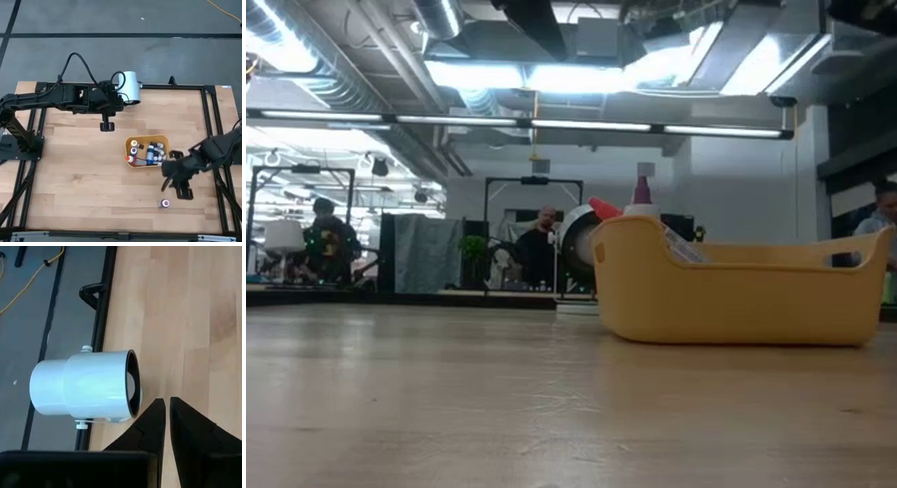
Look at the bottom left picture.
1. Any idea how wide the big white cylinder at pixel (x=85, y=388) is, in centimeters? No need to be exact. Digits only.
10
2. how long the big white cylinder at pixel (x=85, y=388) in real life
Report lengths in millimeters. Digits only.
172
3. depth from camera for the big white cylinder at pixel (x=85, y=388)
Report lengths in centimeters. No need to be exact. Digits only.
30
